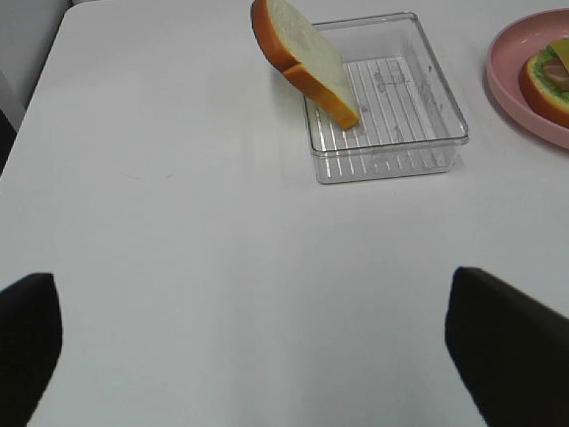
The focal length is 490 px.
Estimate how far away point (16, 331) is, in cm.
10.0
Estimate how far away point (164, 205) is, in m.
0.45
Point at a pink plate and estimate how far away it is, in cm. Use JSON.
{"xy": [528, 35], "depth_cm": 53.0}
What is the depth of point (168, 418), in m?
0.33
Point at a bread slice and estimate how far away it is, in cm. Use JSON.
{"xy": [292, 44], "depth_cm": 43.3}
